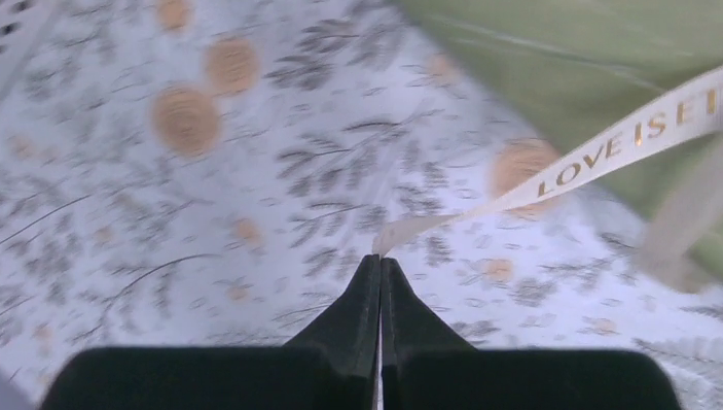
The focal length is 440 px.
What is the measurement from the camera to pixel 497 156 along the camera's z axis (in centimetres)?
21.5

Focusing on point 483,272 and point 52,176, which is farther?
point 52,176

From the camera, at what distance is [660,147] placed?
160mm

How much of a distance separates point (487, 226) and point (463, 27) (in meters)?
0.102

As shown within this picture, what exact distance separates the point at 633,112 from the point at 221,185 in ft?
0.663

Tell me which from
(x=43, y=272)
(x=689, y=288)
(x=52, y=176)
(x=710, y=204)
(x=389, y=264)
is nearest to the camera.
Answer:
(x=389, y=264)

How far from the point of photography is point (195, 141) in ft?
0.805

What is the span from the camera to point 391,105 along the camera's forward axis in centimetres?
21.8

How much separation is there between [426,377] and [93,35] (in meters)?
0.271

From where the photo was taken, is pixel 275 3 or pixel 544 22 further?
pixel 275 3

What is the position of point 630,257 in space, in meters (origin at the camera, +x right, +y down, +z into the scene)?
(0.138, 0.027, 0.216)

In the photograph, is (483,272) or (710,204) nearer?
(710,204)

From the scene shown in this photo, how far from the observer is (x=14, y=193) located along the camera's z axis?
11.01 inches

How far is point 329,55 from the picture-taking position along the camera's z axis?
0.712ft

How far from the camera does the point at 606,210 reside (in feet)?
0.696

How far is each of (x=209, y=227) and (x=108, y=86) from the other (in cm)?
9.2

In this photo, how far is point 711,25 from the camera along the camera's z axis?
0.437ft

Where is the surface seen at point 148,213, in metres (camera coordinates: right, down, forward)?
(-0.124, 0.005, 0.266)

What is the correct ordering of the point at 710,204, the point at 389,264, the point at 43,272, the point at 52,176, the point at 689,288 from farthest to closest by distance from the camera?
the point at 43,272 > the point at 52,176 > the point at 689,288 > the point at 710,204 > the point at 389,264

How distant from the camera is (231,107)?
0.772ft

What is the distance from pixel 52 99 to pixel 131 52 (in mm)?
58

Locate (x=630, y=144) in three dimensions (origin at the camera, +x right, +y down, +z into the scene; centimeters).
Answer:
(10.3, -2.3, 16.2)

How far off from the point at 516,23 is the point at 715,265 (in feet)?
0.431
